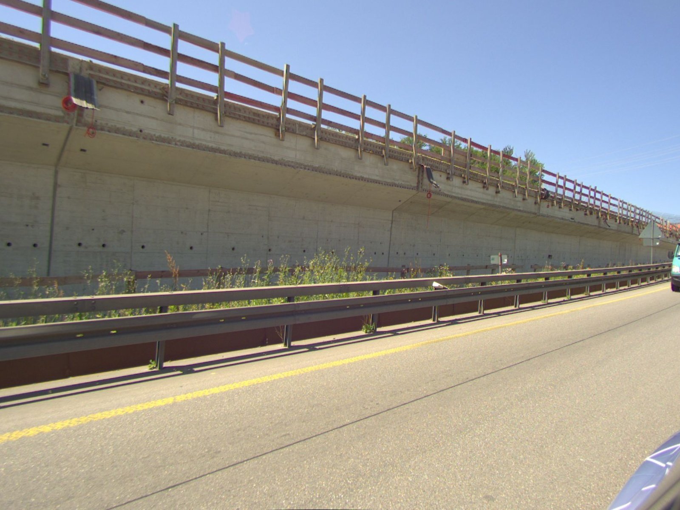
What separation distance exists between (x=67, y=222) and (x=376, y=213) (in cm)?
902

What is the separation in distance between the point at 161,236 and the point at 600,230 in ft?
97.5

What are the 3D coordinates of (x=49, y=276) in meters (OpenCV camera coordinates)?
(-5.58, 0.40, 7.86)

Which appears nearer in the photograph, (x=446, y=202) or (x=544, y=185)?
(x=446, y=202)

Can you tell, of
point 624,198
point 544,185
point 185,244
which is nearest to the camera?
point 185,244

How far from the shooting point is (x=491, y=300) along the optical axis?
41.2ft

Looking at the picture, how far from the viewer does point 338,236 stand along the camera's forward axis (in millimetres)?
13044

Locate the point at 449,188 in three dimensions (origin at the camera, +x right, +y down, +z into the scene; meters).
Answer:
(3.93, -2.28, 15.30)

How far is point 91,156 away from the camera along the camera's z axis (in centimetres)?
789

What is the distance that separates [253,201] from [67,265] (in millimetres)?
4455

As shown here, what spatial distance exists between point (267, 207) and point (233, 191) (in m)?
1.09

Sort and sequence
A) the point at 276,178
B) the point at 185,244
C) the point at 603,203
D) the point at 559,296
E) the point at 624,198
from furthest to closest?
the point at 624,198 > the point at 603,203 > the point at 559,296 > the point at 276,178 > the point at 185,244

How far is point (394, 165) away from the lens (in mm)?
13062

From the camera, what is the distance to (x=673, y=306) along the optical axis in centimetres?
1249

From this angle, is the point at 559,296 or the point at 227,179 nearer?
the point at 227,179

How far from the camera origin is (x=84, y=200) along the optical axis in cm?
821

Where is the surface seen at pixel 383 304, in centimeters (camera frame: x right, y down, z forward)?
(77, 85, 763)

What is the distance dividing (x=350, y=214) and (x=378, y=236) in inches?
59.6

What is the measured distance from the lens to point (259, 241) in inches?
436

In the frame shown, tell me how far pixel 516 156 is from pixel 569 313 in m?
9.57

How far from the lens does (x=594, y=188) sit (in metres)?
25.9

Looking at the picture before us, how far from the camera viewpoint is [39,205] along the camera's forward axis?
25.2ft

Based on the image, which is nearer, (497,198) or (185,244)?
(185,244)
